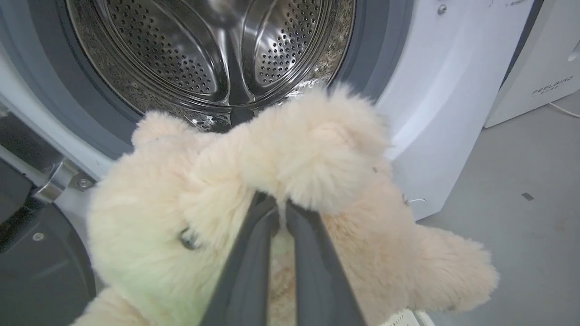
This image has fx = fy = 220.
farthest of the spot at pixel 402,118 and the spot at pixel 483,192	spot at pixel 483,192
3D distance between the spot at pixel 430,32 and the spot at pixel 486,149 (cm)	57.7
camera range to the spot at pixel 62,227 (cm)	20.5
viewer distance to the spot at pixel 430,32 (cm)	22.4
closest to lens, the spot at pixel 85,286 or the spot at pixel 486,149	spot at pixel 85,286
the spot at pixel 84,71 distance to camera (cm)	20.8
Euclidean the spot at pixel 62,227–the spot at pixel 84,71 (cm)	15.2
